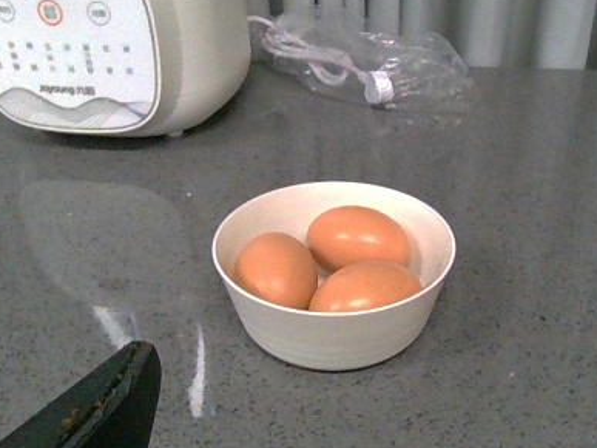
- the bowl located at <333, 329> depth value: 26 cm.
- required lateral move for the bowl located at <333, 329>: Left.
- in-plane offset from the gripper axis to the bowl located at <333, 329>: Left: 1 cm; down: 10 cm.
